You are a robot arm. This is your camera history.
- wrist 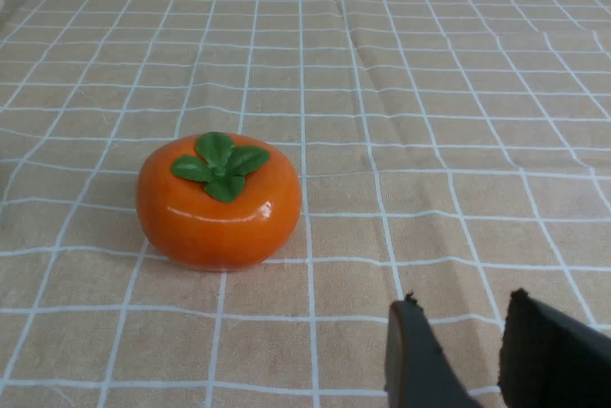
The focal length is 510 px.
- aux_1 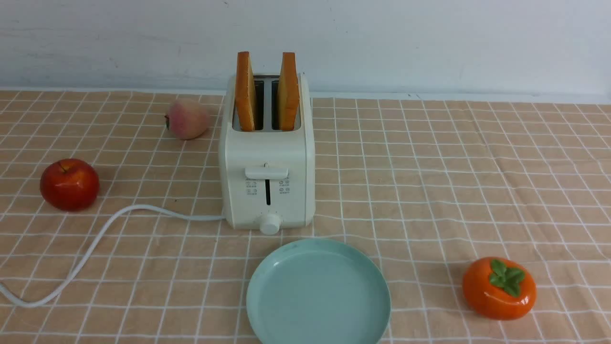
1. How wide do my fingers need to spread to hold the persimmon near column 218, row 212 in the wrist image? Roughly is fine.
The persimmon near column 218, row 212 in the wrist image has a width of 9 centimetres.
